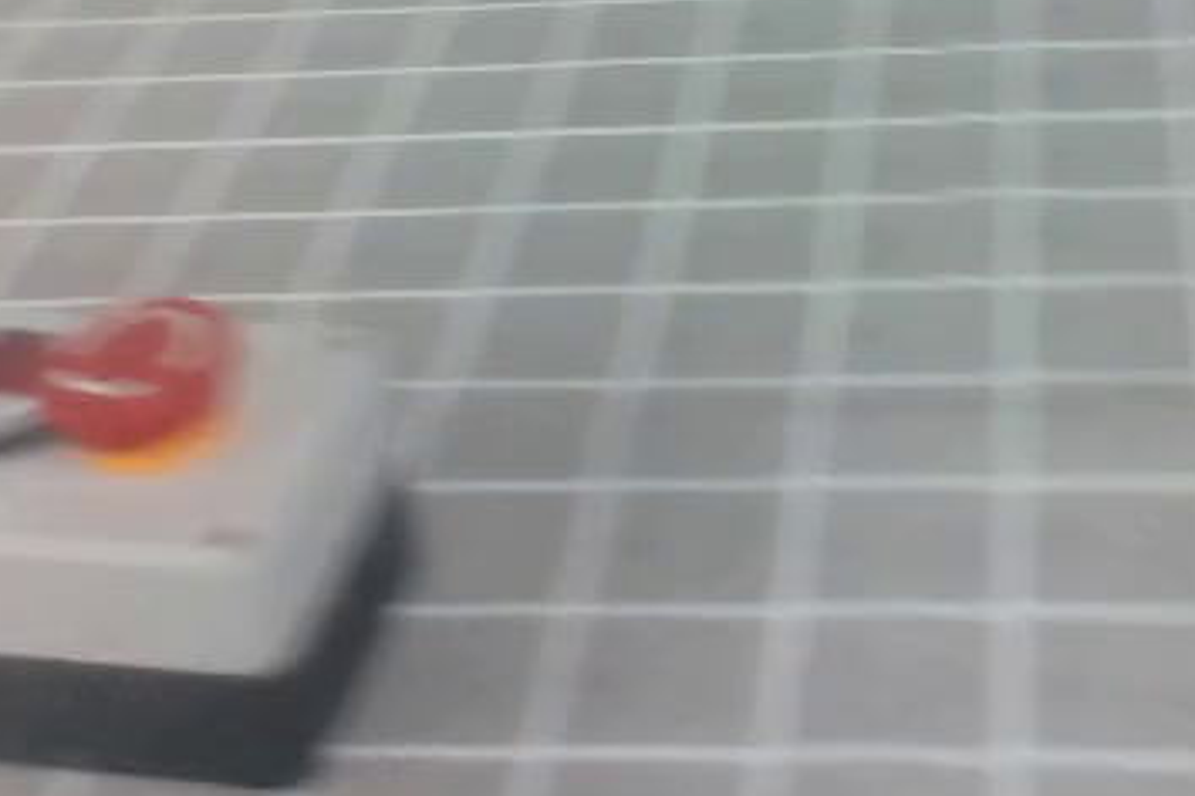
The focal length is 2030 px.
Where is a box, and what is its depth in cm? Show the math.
Pixel: (21, 558)
Edges: (27, 762), (30, 330)
Size in pixels = √((30 - 27)² + (762 - 330)²) = 432 px
Actual size ≈ 8.4 cm
Depth = focal length × actual size / size in pixels = 2030 × 8.4 / 432 = 39.5 cm
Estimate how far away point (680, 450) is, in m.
0.449
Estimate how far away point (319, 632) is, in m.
0.390
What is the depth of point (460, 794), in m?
0.381
